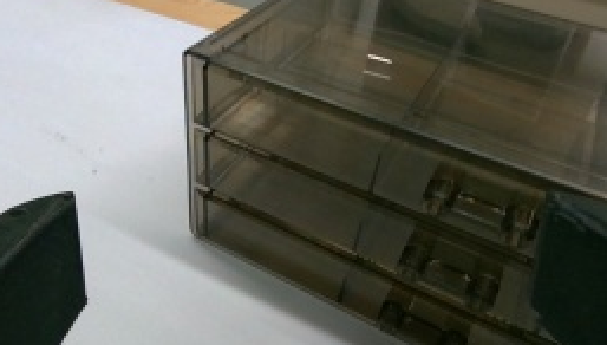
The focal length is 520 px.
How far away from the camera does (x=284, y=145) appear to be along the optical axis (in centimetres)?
19.5

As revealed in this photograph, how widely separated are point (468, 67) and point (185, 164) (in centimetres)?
16.0

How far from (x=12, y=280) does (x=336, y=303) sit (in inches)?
6.97

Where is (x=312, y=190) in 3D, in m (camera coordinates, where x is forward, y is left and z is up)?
(0.200, -0.003, -0.007)

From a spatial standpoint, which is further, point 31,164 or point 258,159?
point 31,164

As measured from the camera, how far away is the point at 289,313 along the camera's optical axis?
0.744ft

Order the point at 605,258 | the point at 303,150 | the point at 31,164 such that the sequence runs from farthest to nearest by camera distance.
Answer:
the point at 31,164, the point at 303,150, the point at 605,258

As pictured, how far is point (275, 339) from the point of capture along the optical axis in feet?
0.71

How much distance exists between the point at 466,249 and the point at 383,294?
0.04 m

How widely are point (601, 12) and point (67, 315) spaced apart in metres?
1.39

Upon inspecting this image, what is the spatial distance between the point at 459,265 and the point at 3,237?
15.4 centimetres

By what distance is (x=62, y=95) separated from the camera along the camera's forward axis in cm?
33.4

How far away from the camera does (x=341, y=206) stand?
198mm

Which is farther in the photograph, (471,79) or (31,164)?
(31,164)

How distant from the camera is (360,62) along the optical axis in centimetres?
22.6

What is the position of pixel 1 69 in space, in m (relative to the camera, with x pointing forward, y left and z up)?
(0.351, 0.217, 0.074)

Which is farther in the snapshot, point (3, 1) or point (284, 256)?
point (3, 1)

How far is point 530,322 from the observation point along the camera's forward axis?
0.19 m

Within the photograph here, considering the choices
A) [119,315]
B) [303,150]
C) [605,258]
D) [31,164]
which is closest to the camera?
[605,258]

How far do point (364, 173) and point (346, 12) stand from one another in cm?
10.6

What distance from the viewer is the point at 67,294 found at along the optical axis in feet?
0.28

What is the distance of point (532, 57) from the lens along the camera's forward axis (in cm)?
23.0

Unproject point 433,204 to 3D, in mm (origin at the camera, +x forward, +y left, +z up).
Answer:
(174, -43, -11)
